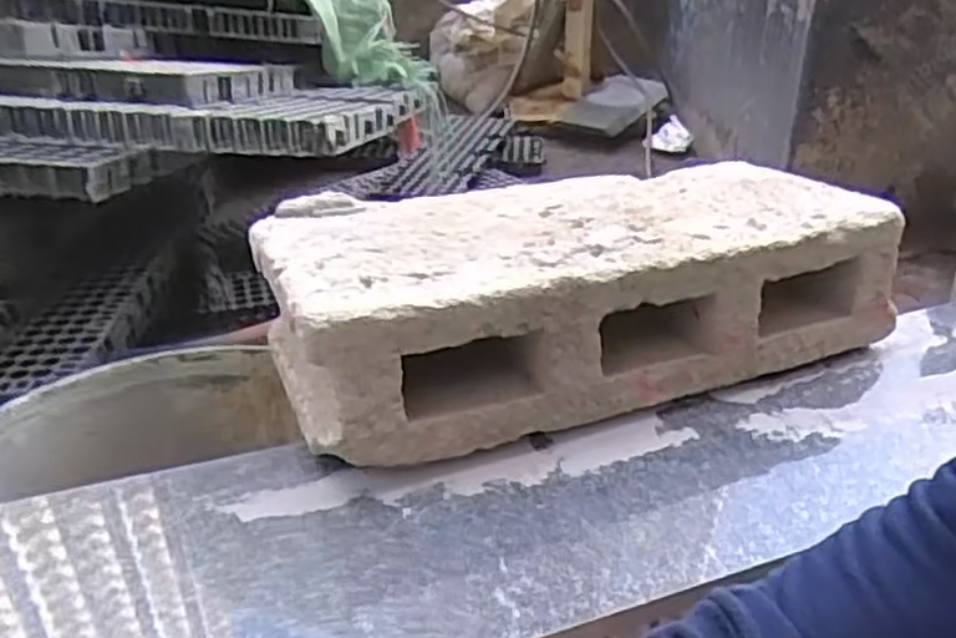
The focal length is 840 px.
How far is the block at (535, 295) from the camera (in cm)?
56.3
